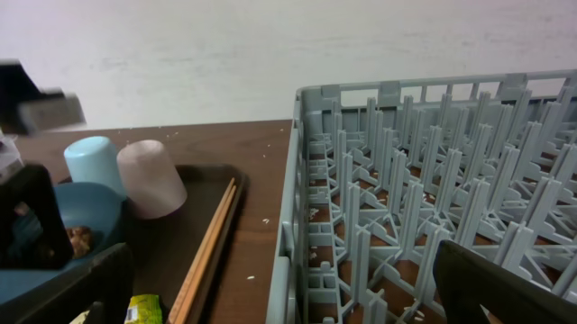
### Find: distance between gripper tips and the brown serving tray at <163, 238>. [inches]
about 11.5in

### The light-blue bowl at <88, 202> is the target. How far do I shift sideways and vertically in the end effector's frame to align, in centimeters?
left: 24.9cm, down: 12.7cm

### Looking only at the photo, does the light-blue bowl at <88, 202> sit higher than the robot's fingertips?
yes

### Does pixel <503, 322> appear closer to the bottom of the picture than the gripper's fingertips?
yes

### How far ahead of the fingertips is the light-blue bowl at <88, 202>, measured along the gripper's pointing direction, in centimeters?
about 23.6cm

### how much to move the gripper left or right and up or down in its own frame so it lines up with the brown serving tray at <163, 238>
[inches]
left: 5.7in, down: 6.1in

